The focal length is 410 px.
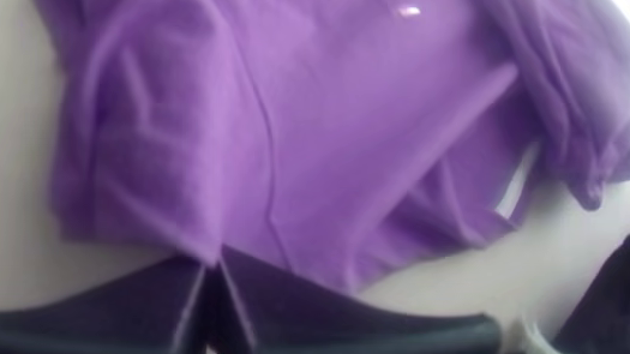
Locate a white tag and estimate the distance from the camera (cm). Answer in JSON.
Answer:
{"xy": [519, 181], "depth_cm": 20.4}

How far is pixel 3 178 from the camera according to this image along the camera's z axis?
14.4cm

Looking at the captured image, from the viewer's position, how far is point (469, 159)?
0.199 m

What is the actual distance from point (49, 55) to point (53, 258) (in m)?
0.096

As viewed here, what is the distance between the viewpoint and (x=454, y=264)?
18.8cm

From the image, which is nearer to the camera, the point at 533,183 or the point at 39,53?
the point at 39,53

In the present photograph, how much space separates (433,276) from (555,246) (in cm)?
8.7

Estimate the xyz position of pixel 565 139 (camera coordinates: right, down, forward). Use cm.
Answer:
(13.9, -1.7, 19.4)

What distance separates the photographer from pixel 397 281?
176mm

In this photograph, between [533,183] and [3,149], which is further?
[533,183]

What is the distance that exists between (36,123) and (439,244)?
0.627 ft

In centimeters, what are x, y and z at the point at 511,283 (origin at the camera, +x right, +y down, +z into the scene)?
(10.6, 5.6, 19.5)

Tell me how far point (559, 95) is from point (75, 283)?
25.6 centimetres

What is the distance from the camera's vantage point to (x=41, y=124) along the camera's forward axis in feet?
0.500

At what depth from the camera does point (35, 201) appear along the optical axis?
14.7 cm

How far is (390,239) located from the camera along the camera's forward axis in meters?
0.175

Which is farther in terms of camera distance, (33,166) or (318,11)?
(318,11)

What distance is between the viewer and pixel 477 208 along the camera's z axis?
7.58 inches

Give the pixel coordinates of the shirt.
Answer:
[359,78]
